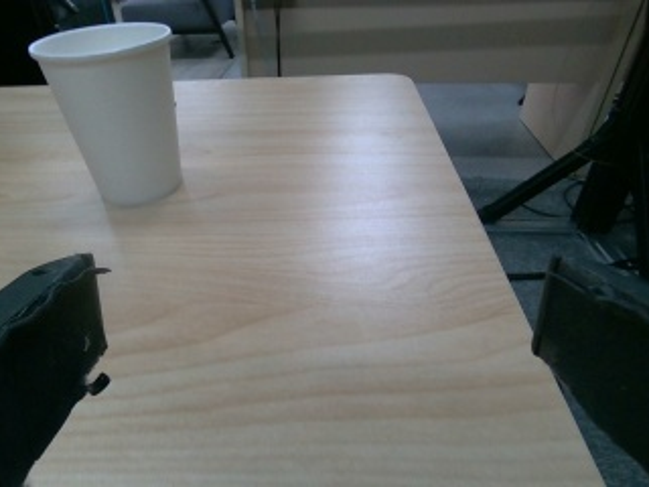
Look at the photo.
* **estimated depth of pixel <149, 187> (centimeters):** 26
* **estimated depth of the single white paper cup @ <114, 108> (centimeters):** 22
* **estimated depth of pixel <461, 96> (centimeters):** 241
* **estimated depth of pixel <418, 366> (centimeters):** 17
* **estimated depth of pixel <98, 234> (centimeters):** 24
